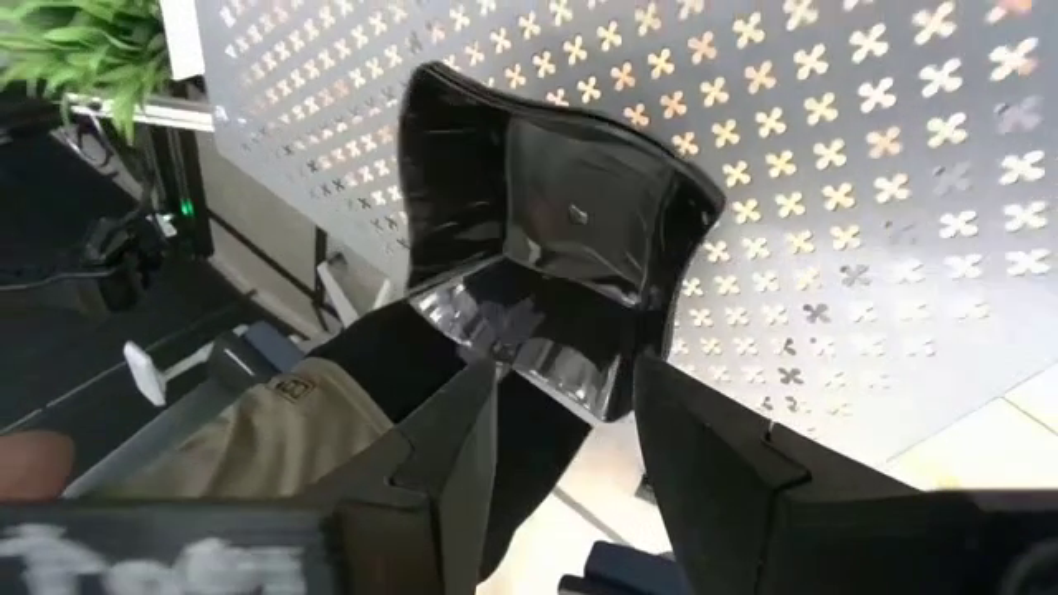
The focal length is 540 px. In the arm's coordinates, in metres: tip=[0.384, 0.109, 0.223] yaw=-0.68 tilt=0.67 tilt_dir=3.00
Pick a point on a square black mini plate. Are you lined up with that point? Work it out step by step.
Square black mini plate: pixel (554, 248)
Spot straight below the gripper: (706, 226)
Offset right in the picture ≈ -0.046 m
Offset up in the picture ≈ -0.021 m
Picture right, in the arm's axes = (cos(yaw), sin(yaw)) = (cos(-0.68), sin(-0.68)) = (0.778, -0.629)
Picture up, in the arm's axes = (-sin(yaw), cos(yaw)) = (0.629, 0.778)
Move = offset right × picture right + offset up × picture up = -0.046 × (0.778, -0.629) + (-0.021) × (0.629, 0.778) = (-0.049, 0.013) m
Target = tip + move = (0.384, 0.109) + (-0.049, 0.013) = (0.335, 0.122) m
Distance to move = √((-0.049)² + 0.013²) = 0.051 m
Lined up (within 0.02 m)? 0.051 ≥ 0.02, so no
